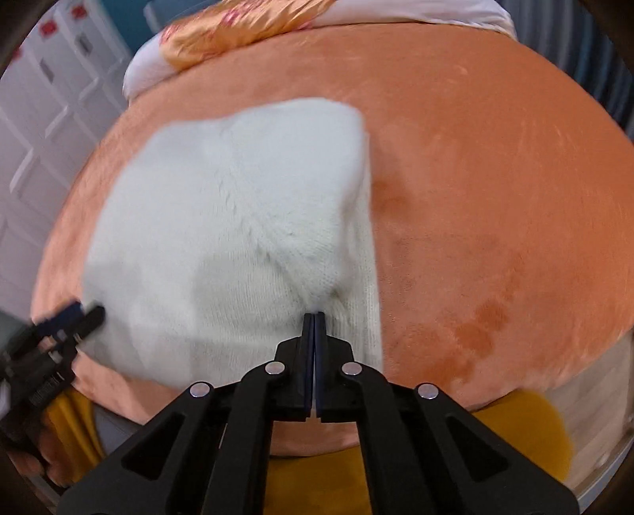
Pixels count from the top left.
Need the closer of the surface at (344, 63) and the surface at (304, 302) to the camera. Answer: the surface at (304, 302)
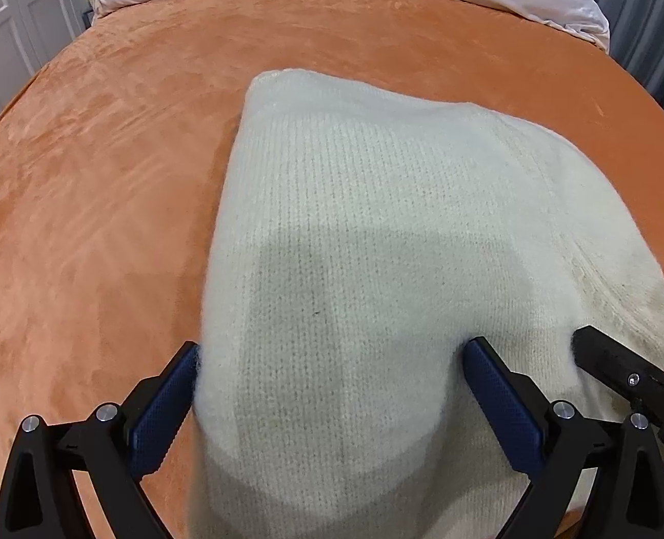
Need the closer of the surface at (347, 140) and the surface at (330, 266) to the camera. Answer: the surface at (330, 266)
